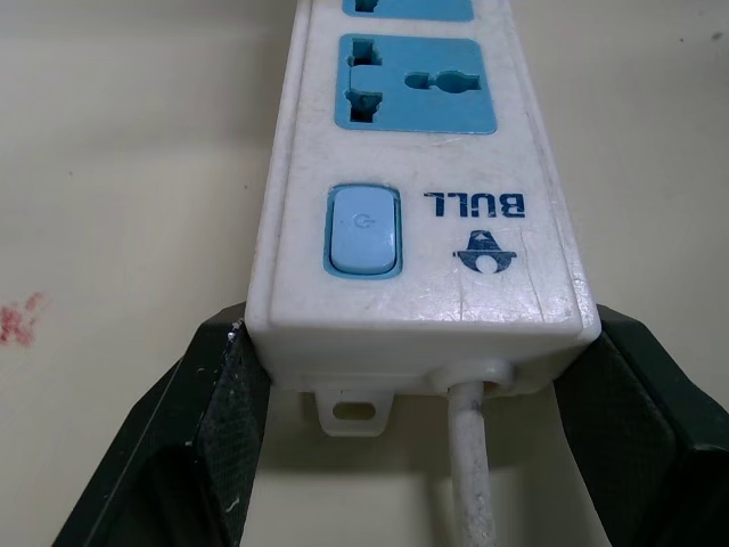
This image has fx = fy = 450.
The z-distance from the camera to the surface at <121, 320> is 11 cm.
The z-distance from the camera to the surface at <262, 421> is 8 cm.
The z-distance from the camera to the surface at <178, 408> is 6 cm.
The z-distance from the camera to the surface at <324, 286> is 7 cm.
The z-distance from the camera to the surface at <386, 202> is 8 cm.
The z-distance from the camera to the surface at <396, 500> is 9 cm.
